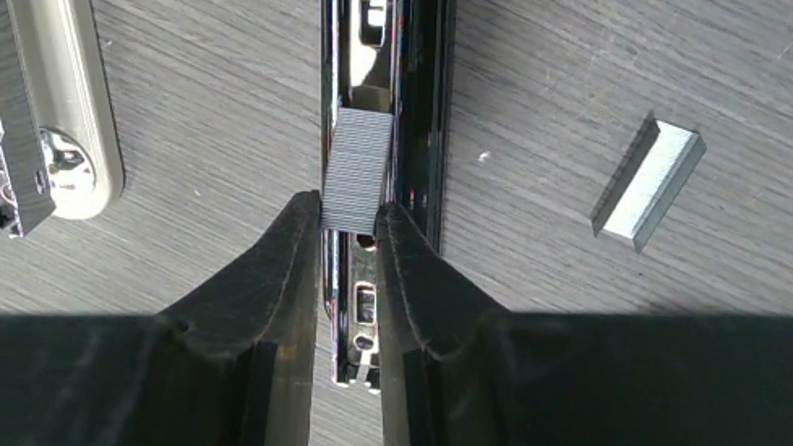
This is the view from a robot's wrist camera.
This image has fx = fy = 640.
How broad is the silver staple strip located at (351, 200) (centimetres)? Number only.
1.2
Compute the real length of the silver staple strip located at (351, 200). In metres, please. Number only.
0.026
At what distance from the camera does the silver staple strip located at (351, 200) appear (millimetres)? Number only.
134
